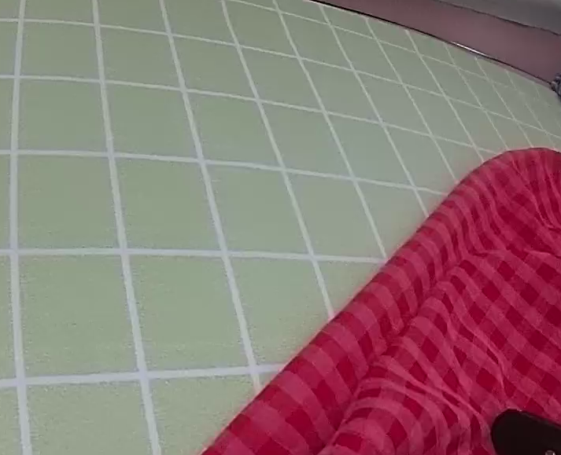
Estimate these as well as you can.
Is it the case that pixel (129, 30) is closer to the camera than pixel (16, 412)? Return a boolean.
False
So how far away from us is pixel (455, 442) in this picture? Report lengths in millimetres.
~188 mm
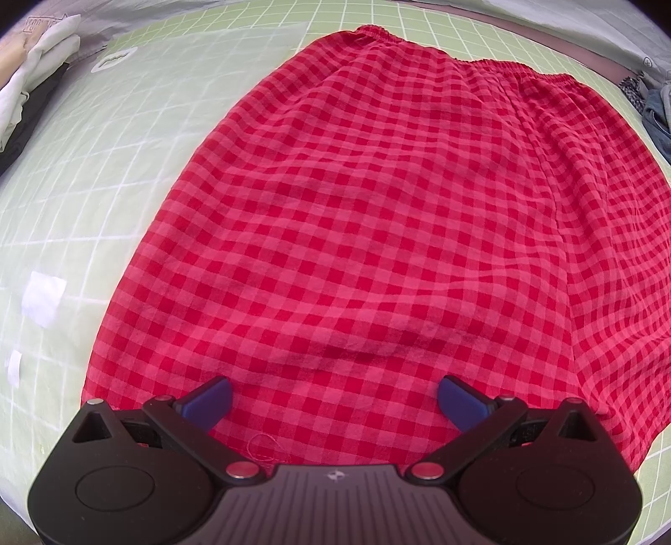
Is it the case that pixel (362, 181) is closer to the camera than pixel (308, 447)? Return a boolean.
False
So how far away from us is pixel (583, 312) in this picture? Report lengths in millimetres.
~146 mm
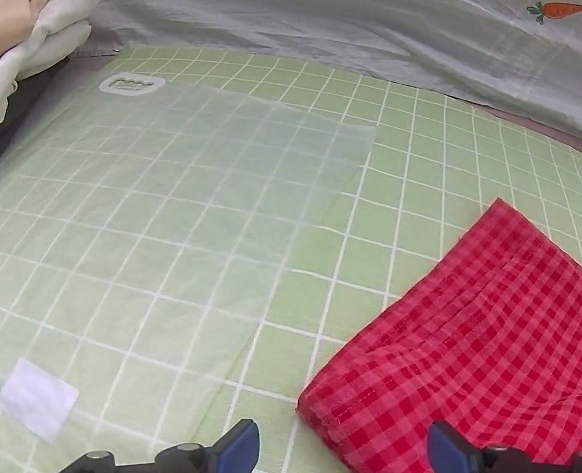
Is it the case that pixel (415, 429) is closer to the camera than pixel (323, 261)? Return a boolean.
True
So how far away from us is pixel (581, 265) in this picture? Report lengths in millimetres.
~325 mm
